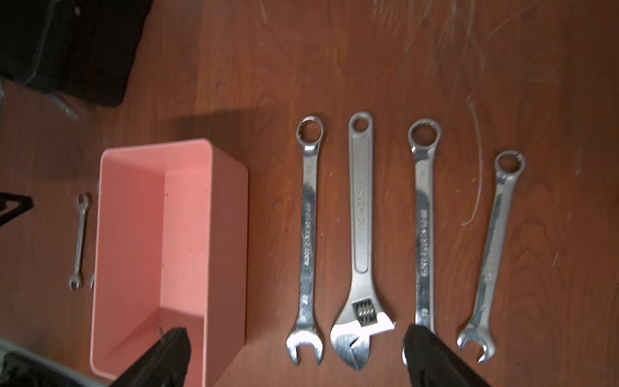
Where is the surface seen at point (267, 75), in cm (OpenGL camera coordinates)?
(-5.3, 13.6, -31.5)

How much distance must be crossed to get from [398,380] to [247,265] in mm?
198

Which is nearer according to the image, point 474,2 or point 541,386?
point 541,386

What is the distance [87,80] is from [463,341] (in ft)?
1.761

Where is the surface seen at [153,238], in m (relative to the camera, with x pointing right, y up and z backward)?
(-0.211, -0.056, -0.329)

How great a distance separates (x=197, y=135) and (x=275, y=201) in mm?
146

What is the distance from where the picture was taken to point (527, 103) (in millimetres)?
234

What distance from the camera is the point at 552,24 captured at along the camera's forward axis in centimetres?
23.3

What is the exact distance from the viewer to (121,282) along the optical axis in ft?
0.946

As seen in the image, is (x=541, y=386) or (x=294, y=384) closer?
(x=541, y=386)

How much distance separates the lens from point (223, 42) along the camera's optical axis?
1.109 ft

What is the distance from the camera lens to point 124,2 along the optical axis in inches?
13.94

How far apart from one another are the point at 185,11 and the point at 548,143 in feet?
1.504

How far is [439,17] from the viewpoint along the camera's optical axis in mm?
261

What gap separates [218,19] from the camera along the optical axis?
34.2 cm

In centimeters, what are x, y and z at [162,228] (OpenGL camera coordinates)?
(-20.6, -4.6, -34.2)

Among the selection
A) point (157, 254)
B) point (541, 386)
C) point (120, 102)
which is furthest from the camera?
point (120, 102)

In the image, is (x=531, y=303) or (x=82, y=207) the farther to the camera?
(x=82, y=207)

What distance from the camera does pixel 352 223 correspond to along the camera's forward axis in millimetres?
264

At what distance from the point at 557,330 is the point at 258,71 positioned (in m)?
0.388

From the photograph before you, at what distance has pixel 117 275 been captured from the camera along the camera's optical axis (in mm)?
284

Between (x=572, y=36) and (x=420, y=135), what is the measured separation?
14.1cm

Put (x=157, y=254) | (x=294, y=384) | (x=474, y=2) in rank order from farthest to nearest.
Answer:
1. (x=157, y=254)
2. (x=294, y=384)
3. (x=474, y=2)
